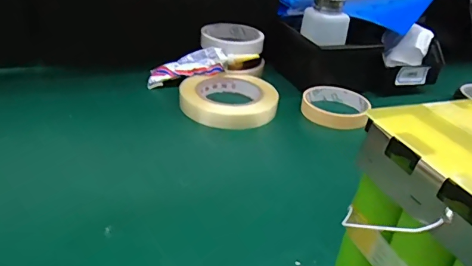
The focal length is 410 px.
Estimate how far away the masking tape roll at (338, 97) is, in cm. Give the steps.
Edges: (302, 96), (371, 108)
True span ≈ 9.0 cm
Apparent span = √((371 - 302)² + (108 - 96)²) = 70 px
Depth = focal length · true span / apparent span = 410 · 9.0 / 70 = 52.7 cm
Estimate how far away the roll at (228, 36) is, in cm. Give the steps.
Edges: (200, 37), (264, 40)
True span ≈ 9.3 cm
Apparent span = √((264 - 200)² + (40 - 37)²) = 64 px
Depth = focal length · true span / apparent span = 410 · 9.3 / 64 = 59.6 cm
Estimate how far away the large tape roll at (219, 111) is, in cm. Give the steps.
Edges: (179, 98), (278, 103)
True span ≈ 12.6 cm
Apparent span = √((278 - 179)² + (103 - 98)²) = 99 px
Depth = focal length · true span / apparent span = 410 · 12.6 / 99 = 52.2 cm
